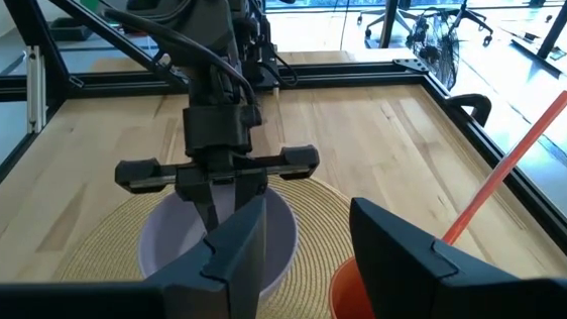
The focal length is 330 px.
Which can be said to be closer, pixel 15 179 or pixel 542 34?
pixel 15 179

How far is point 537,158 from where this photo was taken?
1718 millimetres

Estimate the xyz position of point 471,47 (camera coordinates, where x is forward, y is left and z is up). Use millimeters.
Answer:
(2803, -1626, 964)

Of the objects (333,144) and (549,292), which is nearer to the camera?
(549,292)

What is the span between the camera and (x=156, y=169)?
295 mm

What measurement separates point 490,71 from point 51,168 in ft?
9.366

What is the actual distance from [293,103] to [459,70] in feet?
7.810

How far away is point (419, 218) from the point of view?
41.6cm

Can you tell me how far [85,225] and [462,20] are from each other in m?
3.714

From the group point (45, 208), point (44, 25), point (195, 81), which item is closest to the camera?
point (195, 81)

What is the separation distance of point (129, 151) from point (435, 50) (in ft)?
7.981

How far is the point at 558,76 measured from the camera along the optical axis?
2422 mm

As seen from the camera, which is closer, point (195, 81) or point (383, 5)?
point (195, 81)

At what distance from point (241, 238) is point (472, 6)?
164.48 inches

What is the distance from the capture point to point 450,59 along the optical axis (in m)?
2.284

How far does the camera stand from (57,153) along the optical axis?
0.498 m

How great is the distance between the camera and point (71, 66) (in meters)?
0.653

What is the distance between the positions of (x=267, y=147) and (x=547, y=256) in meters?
0.380

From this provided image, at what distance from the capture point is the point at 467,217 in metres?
0.220

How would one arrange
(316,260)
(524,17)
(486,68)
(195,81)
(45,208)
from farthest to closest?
(524,17)
(486,68)
(45,208)
(316,260)
(195,81)

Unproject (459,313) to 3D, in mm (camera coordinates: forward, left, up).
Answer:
(53, -28, -25)

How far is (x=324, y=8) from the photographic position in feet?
10.572

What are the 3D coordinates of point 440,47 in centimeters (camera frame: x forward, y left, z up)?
(242.8, -117.3, 83.4)
